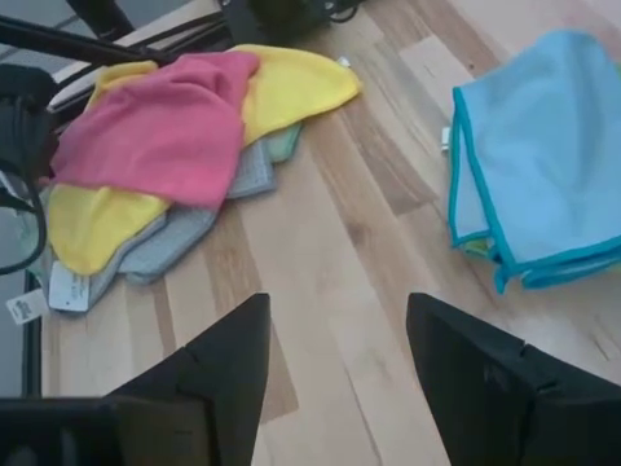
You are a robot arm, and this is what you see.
Give an estimate of the distance between the surface at (155, 126) and the surface at (162, 299). Give it in centimeters.
=> The distance is about 16.9 cm.
what is distance of the surface at (194, 196) to the camera
Give it in centimeters.
=> Roughly 39.5 cm from the viewpoint.
Could you estimate how far the surface at (162, 299) is from the camera? Give it in centimeters.
=> 39.2 cm, roughly.
Is the surface at (371, 431) or the surface at (5, 432) the nearer one?
=> Looks like the surface at (5, 432).
Tell me how far into the scene the surface at (220, 141) sits, measured from the camera. Give it in centimeters.
=> It's 39.9 cm away.
the depth at the surface at (155, 126)? Give it in centimeters.
=> Roughly 40.9 cm.
What's the depth of the surface at (617, 253) in this frame? Give it in centimeters.
=> Its depth is about 25.8 cm.
